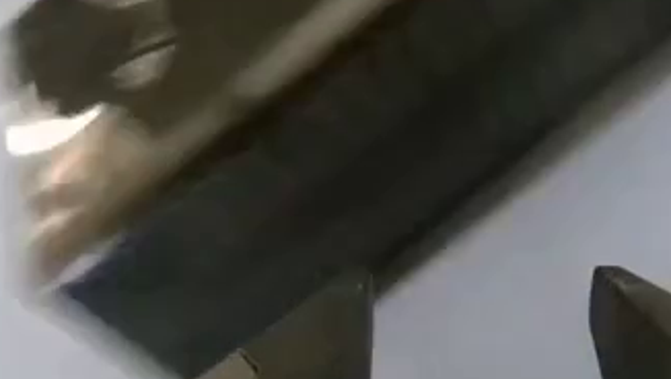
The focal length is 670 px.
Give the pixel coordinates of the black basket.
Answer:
(352,73)

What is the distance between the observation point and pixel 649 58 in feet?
0.461

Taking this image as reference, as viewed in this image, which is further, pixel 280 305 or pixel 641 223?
pixel 280 305

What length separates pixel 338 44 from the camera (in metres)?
0.126

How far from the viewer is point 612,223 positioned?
135 mm

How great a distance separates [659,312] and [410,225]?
2.95 inches

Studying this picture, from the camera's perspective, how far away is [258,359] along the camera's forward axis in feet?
0.242

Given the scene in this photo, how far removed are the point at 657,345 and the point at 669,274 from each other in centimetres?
5.4

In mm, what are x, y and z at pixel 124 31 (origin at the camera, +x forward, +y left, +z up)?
(161, 48, 37)

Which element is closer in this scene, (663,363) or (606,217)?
(663,363)

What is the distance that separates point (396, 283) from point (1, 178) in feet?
0.647

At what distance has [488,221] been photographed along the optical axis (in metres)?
0.152

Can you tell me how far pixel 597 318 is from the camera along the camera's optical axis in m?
0.099

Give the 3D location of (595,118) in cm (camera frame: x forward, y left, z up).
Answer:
(14.5, -5.9, 1.6)

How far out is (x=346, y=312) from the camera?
0.285 ft

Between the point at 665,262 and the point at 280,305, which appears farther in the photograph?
the point at 280,305

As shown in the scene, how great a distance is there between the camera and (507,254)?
14.6cm
